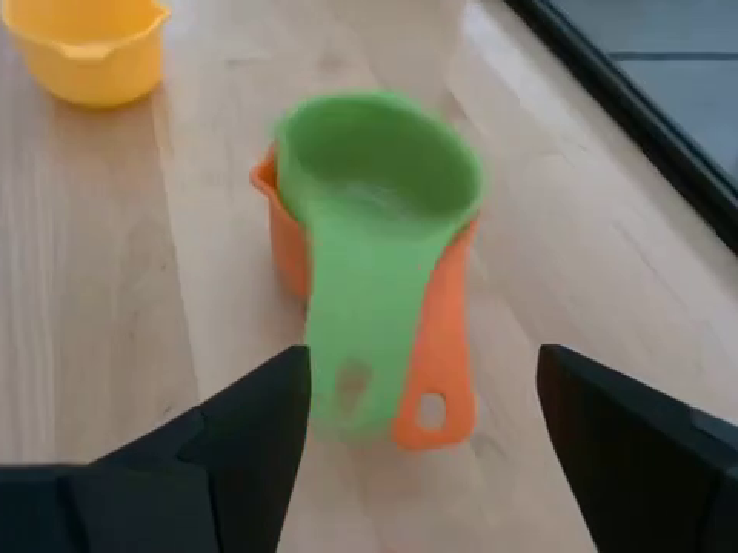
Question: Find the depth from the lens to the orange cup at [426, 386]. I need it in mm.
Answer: around 150 mm

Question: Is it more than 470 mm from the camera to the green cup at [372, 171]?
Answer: no

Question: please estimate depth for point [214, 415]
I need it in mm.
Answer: around 72 mm

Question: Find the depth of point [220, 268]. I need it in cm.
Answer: around 21.9 cm

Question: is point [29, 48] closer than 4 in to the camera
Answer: no

